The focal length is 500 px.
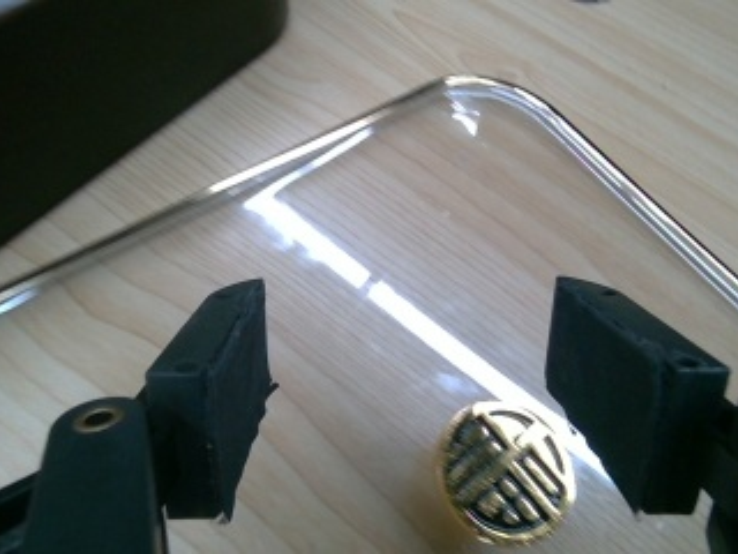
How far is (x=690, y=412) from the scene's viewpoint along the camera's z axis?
0.07 meters

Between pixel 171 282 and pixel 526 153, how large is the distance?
0.480 feet

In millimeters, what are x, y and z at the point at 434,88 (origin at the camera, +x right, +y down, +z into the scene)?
(29, -82, 217)

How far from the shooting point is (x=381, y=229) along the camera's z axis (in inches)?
7.12

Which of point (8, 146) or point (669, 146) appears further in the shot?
point (669, 146)

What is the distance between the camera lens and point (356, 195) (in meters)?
0.19

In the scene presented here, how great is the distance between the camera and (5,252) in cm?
15.9

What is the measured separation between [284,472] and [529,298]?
99 millimetres

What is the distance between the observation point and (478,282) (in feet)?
0.58

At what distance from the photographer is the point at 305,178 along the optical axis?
18.7cm

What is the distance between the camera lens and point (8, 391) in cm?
14.0

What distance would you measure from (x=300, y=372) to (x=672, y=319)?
0.13 m

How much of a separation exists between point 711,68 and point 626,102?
0.198 ft

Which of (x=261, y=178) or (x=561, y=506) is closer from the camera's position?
(x=561, y=506)

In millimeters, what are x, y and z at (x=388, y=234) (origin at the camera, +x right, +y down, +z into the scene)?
(7, -15, 180)

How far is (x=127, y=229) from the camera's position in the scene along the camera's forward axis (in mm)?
168

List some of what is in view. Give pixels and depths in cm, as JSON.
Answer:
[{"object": "gold knob", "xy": [506, 472], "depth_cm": 11.7}, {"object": "box wall", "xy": [51, 128], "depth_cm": 14.9}]

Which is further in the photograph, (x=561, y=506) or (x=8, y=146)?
(x=8, y=146)
